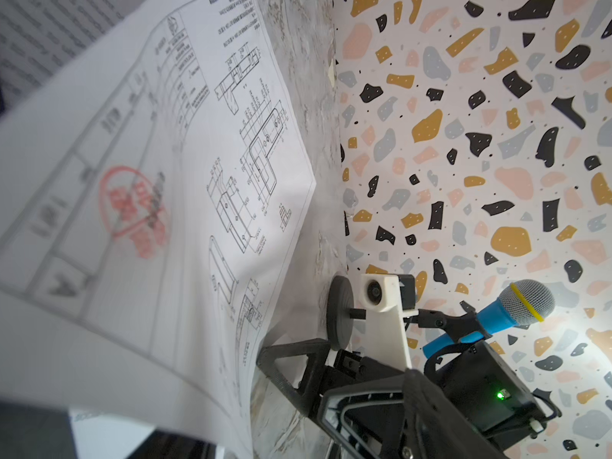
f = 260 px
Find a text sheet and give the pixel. x=42, y=35
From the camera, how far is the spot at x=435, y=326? 36.3 cm.
